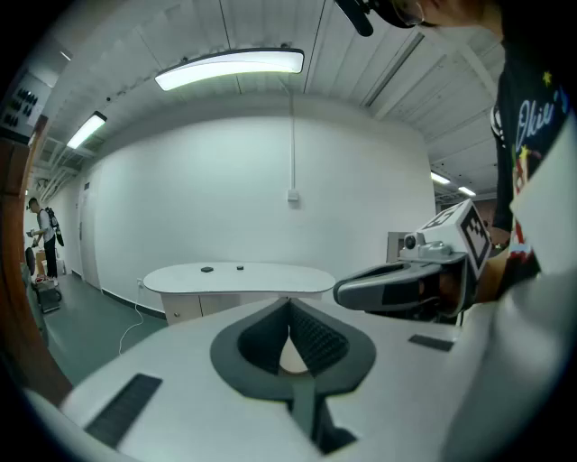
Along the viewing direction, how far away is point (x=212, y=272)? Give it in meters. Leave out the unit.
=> 0.871
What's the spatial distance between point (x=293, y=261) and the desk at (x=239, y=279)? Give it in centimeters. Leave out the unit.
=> 54.6
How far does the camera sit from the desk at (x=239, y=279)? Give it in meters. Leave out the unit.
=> 0.787
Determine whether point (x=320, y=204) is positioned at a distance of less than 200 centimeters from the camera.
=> yes
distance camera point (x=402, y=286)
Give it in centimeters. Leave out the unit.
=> 8.7
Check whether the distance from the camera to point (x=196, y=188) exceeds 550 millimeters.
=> yes
